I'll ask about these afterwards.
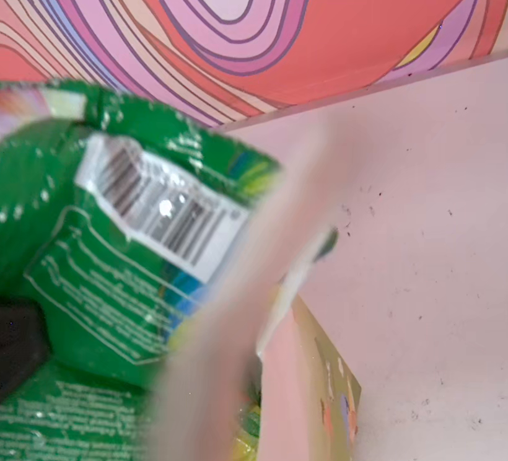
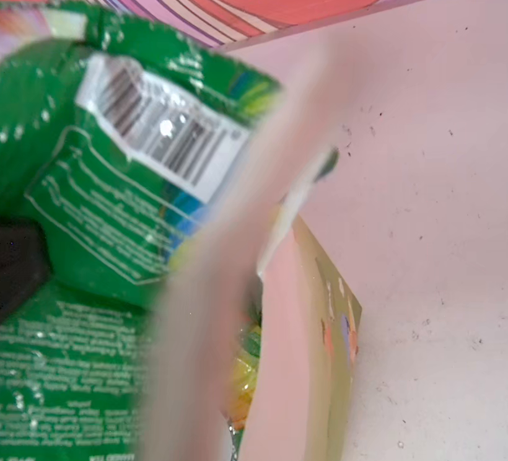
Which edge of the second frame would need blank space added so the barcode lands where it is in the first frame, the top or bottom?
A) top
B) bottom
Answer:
A
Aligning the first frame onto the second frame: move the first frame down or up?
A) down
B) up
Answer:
B
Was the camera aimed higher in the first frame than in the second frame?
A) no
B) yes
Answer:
B
